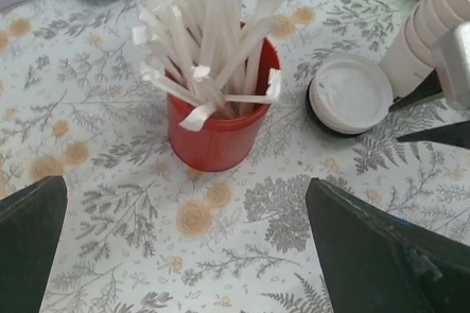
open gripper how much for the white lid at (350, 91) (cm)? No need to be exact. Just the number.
9
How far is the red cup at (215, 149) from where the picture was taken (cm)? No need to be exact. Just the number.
42
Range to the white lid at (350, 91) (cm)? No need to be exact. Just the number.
50
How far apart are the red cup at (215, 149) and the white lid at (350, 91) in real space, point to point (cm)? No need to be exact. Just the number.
19
